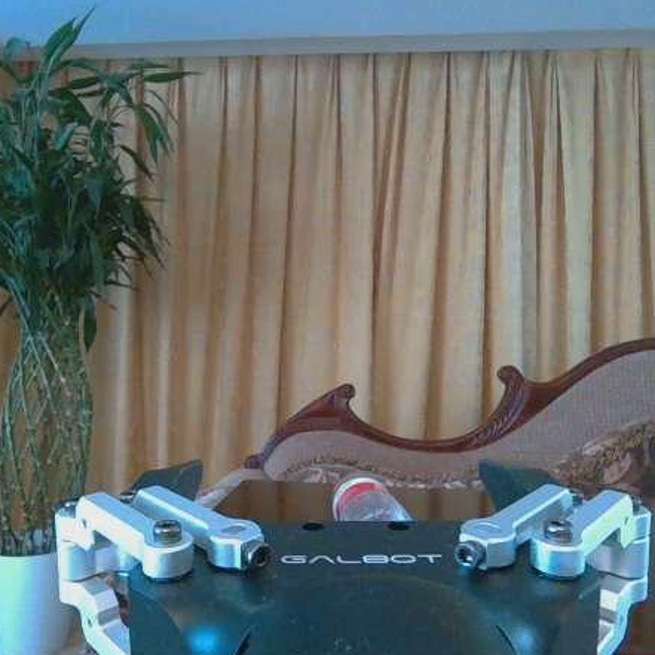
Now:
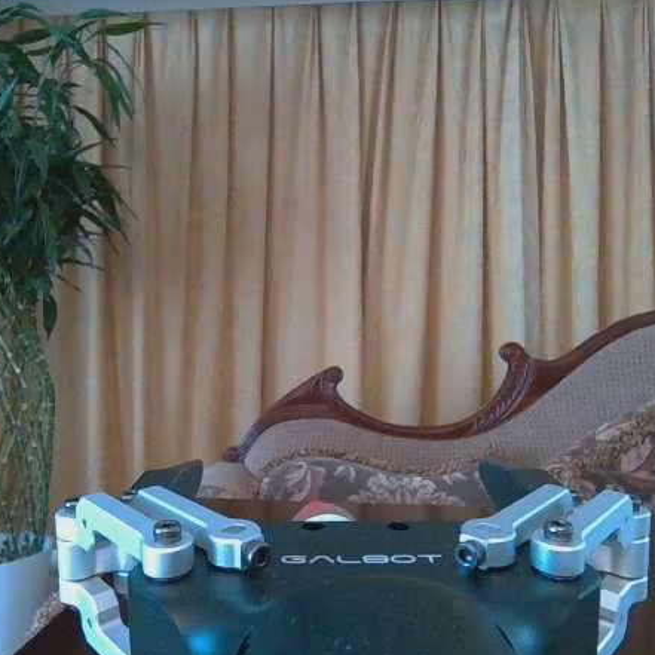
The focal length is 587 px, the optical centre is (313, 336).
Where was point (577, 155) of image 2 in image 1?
[572, 195]
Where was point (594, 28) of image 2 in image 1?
[589, 82]
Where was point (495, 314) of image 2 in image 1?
[495, 339]
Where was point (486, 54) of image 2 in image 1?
[490, 102]
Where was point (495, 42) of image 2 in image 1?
[498, 92]
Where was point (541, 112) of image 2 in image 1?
[540, 155]
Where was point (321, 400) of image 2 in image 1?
[334, 414]
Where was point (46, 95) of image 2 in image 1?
[96, 135]
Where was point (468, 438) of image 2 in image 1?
[468, 452]
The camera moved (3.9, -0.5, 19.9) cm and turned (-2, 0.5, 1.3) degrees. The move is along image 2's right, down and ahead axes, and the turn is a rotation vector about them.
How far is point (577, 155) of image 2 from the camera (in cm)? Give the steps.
Same point in image 1: (572, 195)
Lens distortion: small
With the camera's turn undone = (572, 195) rotated by (2, -0.5, -1.3) degrees = (565, 168)
Parallax in y = 168 − 155 = 13 px
Pixels from centre = 168 − 336 = -168 px
Depth = (focal length × move down − pixels from centre × move ahead) / parallax = (587 × (-0.5) − (-168) × 19.9) / 13 = (-293.5 − (-3343.2)) / 13 = 3049.7 / 13 = 234.6 cm
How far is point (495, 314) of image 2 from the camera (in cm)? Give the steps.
Same point in image 1: (495, 339)
Lens distortion: small
With the camera's turn undone = (495, 339) rotated by (2, -0.5, -1.3) degrees = (489, 314)
Parallax in x = 489 − 495 = -6 px, too small to triangulate
Depth by eye ≈ 231.3 cm
